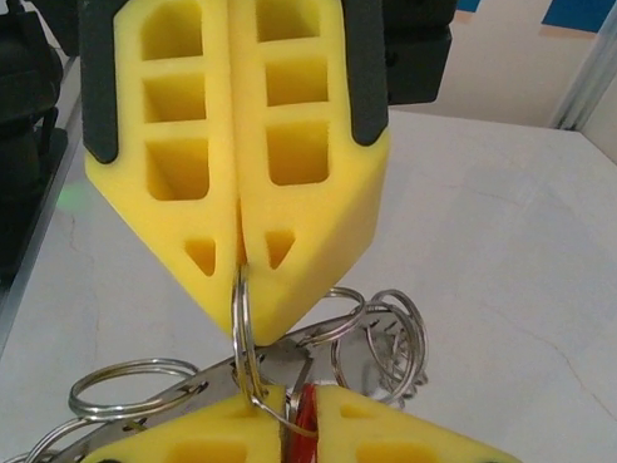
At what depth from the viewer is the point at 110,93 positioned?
0.08m

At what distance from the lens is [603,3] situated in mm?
708

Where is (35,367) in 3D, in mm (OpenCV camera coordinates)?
(-167, 83, 295)

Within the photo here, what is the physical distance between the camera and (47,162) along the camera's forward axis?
437 mm

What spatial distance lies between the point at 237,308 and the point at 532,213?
1.800 ft

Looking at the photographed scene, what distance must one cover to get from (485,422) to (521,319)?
0.385 feet

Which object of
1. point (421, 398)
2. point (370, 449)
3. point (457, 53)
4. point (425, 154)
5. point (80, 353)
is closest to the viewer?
point (370, 449)

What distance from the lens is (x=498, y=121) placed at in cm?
81.3

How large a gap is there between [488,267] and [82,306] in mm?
351

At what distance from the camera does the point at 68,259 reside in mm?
366

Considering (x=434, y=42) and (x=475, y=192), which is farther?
(x=475, y=192)

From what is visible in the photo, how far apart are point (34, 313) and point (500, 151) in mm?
582

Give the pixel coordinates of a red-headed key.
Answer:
[299,459]

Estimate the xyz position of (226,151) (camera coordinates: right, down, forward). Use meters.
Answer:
(-0.013, -0.013, 0.078)

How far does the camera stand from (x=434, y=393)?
0.34m

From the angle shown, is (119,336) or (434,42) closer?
(434,42)

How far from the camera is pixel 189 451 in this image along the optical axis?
0.07m

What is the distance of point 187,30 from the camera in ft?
0.28
